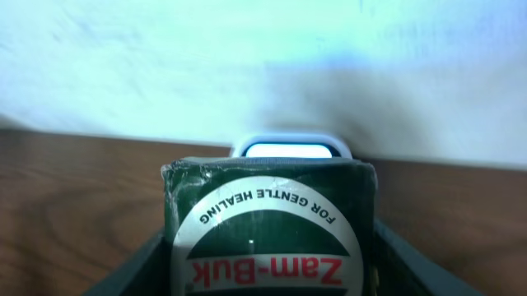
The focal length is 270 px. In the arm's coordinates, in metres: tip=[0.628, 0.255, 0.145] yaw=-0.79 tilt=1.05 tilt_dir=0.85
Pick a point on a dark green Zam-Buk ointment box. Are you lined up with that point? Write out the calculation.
Dark green Zam-Buk ointment box: at (269, 216)
Spot straight below the gripper: (260, 244)
Gap right in the picture ≈ 0.006 m
Gap up in the picture ≈ -0.002 m
Picture right, in the arm's axes = (cos(yaw), sin(yaw)) = (cos(-0.79), sin(-0.79)) = (0.704, -0.710)
Picture up, in the arm's axes = (-sin(yaw), cos(yaw)) = (0.710, 0.704)
Move = gap right × picture right + gap up × picture up = 0.006 × (0.704, -0.710) + (-0.002) × (0.710, 0.704) = (0.003, -0.006) m
New position = tip + move = (0.628, 0.255) + (0.003, -0.006) = (0.631, 0.249) m
Distance to move = √(0.003² + (-0.006)²) = 0.007 m
Lined up (within 0.02 m)? 0.007 < 0.02, so yes
